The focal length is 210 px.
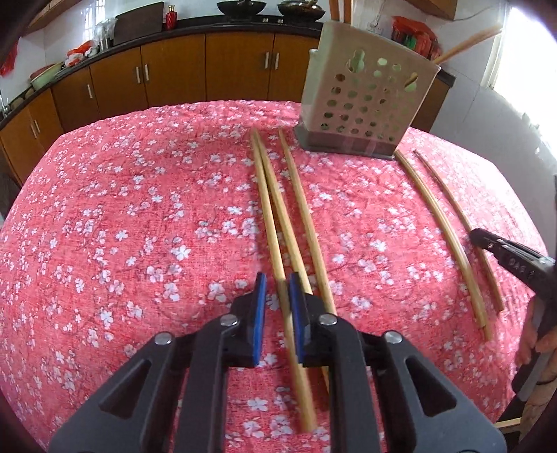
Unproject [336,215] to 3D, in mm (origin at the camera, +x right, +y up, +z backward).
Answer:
(49, 10, -174)

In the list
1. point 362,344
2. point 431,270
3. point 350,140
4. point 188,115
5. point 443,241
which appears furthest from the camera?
point 188,115

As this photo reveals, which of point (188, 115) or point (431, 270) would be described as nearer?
point (431, 270)

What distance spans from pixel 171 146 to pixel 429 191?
31.0 centimetres

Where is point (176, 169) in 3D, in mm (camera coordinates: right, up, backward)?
(-98, 56, -184)

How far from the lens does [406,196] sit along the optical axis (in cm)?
20.5

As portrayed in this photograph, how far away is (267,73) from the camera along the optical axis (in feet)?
3.408

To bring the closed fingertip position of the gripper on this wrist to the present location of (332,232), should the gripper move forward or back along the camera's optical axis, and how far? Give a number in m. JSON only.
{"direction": "forward", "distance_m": 0.032}

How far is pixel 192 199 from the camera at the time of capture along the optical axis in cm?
16.5

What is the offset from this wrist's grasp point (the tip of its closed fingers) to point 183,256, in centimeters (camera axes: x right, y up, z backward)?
(-6.4, 1.5, -0.4)

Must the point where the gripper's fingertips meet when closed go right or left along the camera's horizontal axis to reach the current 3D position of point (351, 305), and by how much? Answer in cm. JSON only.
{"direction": "right", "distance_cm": 4.9}

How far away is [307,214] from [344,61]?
5.65 inches

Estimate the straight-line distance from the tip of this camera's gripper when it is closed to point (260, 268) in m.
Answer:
0.015

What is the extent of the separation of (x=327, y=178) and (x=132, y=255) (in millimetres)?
184

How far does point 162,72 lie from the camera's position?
0.859 metres

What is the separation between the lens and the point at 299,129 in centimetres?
23.2

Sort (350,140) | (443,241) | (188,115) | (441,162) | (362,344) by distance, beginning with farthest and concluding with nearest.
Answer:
(441,162)
(188,115)
(350,140)
(443,241)
(362,344)

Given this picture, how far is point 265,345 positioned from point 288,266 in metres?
0.054

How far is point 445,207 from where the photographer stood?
20.8 centimetres

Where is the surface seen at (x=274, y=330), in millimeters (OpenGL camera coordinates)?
(-2, -60, -115)

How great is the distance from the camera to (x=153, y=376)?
45 mm

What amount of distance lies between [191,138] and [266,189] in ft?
0.398

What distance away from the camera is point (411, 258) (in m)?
0.156

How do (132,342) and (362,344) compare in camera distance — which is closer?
(362,344)

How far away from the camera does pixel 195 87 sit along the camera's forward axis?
100.9 centimetres

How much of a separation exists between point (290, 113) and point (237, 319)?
28.6 cm
